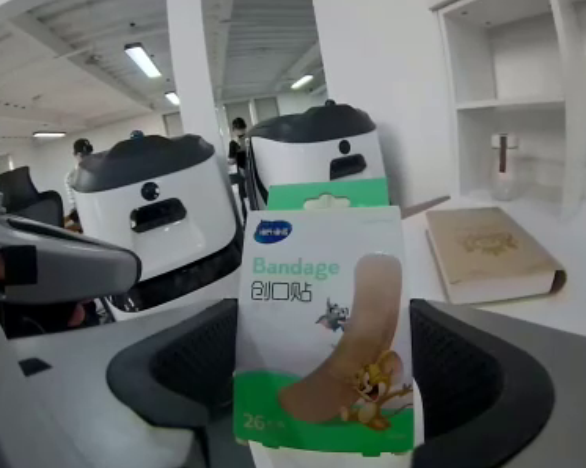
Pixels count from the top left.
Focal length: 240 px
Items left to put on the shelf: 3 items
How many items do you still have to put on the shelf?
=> I still have 3 items to put on the shelf.
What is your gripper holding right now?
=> I'm holding a white and green box of bandages.
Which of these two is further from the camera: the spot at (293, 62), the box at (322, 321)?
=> the spot at (293, 62)
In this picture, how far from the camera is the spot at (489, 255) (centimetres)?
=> 25.9 cm
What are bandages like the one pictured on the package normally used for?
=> Covering small cuts and wounds.
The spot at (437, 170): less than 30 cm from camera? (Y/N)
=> N
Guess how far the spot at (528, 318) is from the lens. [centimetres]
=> 20.0 cm
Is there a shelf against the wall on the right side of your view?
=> Yes, there is.
